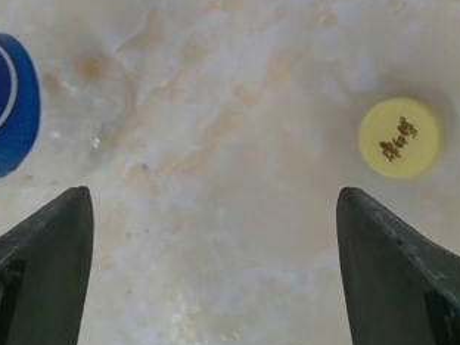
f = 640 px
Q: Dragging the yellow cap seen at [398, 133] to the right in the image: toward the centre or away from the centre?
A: Away from the centre
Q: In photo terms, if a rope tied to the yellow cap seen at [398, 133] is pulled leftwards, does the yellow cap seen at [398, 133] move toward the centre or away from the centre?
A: Toward the centre
